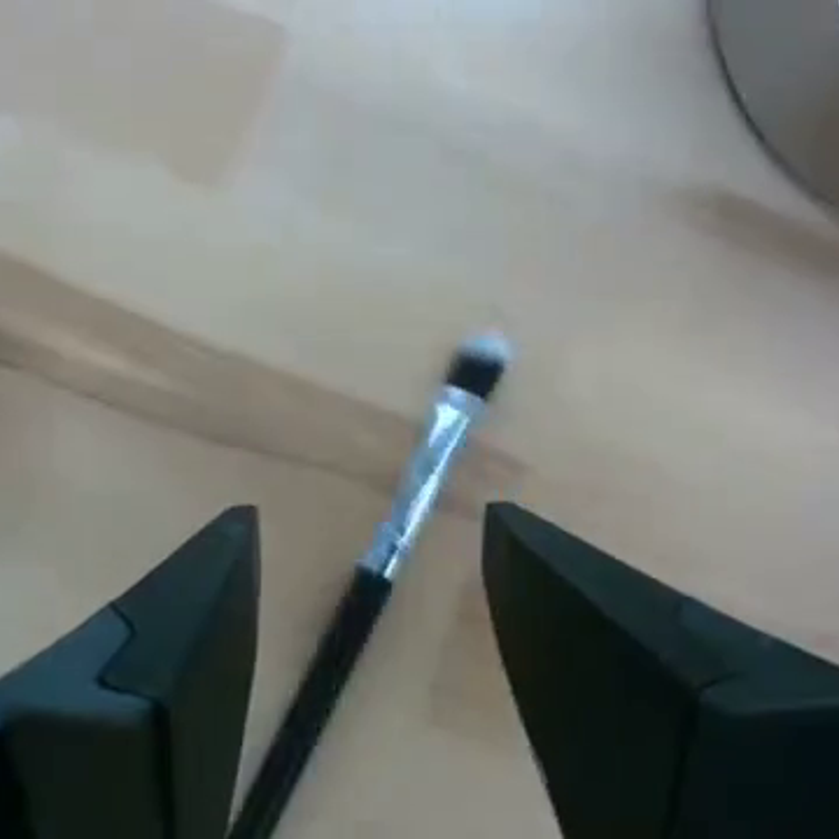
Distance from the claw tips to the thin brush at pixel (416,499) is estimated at 5.3 cm.
